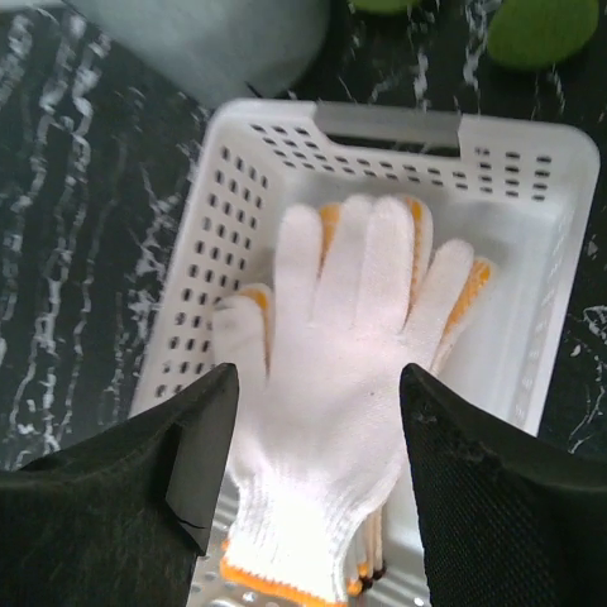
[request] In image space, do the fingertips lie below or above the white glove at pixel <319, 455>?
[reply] Above.
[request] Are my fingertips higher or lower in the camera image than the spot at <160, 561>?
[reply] Higher.
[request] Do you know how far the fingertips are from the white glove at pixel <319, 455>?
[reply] 146 mm.
